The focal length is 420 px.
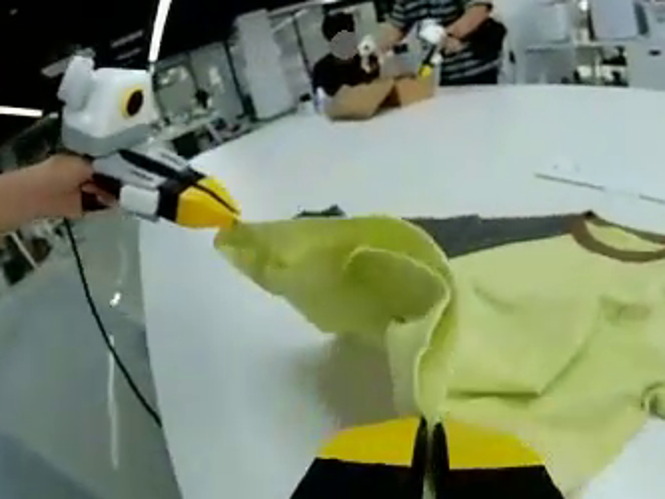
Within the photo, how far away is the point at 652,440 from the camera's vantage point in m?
0.172

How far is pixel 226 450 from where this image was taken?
309 mm

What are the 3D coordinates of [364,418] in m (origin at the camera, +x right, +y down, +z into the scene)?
(0.019, 0.122, 0.289)

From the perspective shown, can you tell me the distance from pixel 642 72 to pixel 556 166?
6.617ft

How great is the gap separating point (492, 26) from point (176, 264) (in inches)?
57.53

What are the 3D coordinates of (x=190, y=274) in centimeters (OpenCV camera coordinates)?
(-22.8, 4.1, 65.0)

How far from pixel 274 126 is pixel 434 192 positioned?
4.393 ft

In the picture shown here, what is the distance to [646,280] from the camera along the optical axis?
11.39 inches

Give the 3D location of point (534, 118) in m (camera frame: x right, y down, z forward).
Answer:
(0.429, -0.284, 0.807)

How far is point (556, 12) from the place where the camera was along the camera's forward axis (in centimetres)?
220.6

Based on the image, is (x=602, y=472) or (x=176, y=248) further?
(x=176, y=248)

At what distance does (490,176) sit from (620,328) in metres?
0.391

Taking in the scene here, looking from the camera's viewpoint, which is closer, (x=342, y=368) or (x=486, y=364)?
(x=486, y=364)

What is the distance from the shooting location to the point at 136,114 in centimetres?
32.4

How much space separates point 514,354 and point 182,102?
6.172 metres

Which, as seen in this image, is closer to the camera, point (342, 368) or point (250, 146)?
point (342, 368)

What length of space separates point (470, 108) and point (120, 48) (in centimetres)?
586.3

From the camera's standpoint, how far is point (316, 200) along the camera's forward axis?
759mm

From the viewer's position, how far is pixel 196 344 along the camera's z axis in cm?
46.9

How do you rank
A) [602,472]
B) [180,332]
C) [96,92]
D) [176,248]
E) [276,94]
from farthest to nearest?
1. [276,94]
2. [176,248]
3. [180,332]
4. [96,92]
5. [602,472]

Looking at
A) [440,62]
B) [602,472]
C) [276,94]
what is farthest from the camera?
[276,94]

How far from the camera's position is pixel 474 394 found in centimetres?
27.5

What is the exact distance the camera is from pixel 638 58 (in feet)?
5.698
